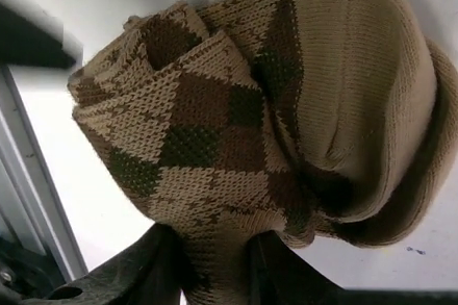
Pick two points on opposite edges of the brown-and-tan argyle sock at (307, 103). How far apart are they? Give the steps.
Physical size: about 8.2 cm
Edges: (136, 206), (422, 36)
Size in pixels = sqrt((422 - 136)^2 + (206 - 36)^2) = 333 px
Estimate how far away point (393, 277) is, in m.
0.162
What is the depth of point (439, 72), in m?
0.096
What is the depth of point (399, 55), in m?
0.091
